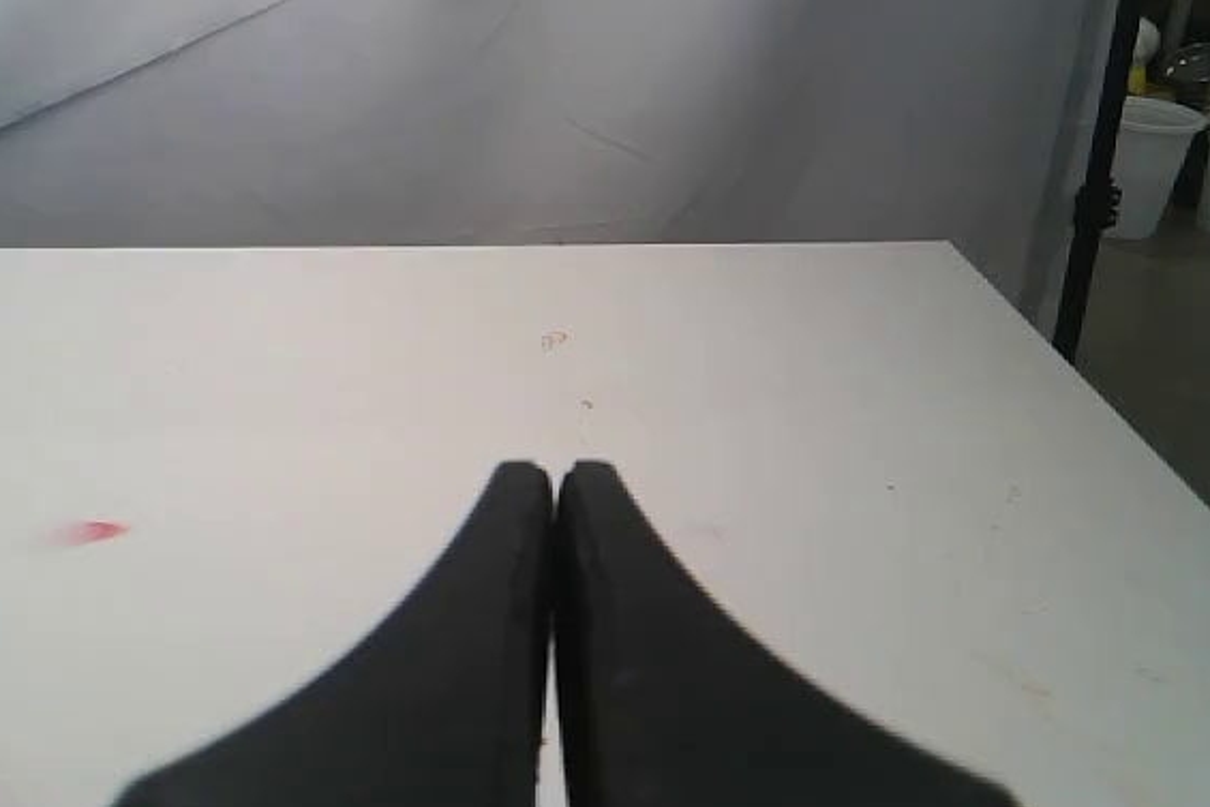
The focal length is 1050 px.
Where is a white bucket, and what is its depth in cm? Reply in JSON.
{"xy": [1157, 131], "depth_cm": 261.5}
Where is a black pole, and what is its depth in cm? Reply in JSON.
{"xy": [1095, 202], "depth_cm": 95.5}
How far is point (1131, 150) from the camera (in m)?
2.630
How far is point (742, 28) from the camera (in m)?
0.951
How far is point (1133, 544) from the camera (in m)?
0.445
